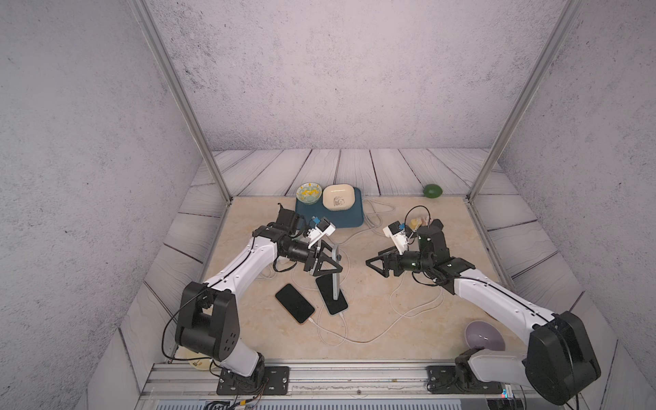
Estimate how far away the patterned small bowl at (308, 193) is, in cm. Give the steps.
Actual size ~ 11.9 cm
Edge pixels: (295, 193), (321, 193)
Size in the image = 321 - 295 = 26 px
Focal length ~ 260 px
Depth = focal length * actual size / size in the image = 260 * 11.9 / 26 = 119.0 cm
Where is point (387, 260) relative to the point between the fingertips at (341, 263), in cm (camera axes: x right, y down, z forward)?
12.5, -1.4, -3.4
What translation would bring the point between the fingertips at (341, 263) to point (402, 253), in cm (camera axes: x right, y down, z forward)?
17.3, -3.0, -0.9
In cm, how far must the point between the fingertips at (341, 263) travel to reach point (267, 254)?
23.4
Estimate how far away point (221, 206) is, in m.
1.240
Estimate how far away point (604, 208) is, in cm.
65.3
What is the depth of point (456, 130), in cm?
101.4
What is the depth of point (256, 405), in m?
0.705
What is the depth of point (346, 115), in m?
0.971
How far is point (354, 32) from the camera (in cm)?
77.4
